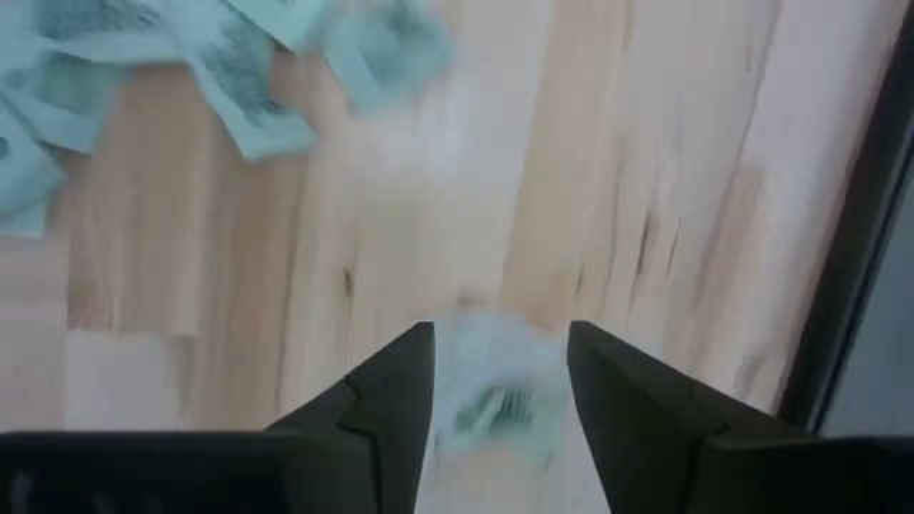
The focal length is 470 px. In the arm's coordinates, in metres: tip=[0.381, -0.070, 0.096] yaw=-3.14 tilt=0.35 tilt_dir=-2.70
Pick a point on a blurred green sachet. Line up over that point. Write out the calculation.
Blurred green sachet: pixel (493, 411)
Where the gripper would land: (408, 253)
Offset right in the picture ≈ 0.044 m
Offset up in the picture ≈ -0.087 m
Picture right, in the arm's axes = (cos(yaw), sin(yaw)) = (cos(-3.14), sin(-3.14)) = (-1.000, -0.002)
Picture up, in the arm's axes = (-sin(yaw), cos(yaw)) = (0.002, -1.000)
Move = offset right · picture right + offset up · picture up = 0.044 · (-1.000, -0.002) + (-0.087) · (0.002, -1.000) = (-0.044, 0.087) m
Target = tip + move = (0.381, -0.070) + (-0.044, 0.087) = (0.337, 0.017) m
Distance to move = √((-0.044)² + 0.087²) = 0.097 m
Lined up before the move (within 0.02 m)? 0.097 ≥ 0.02, so no
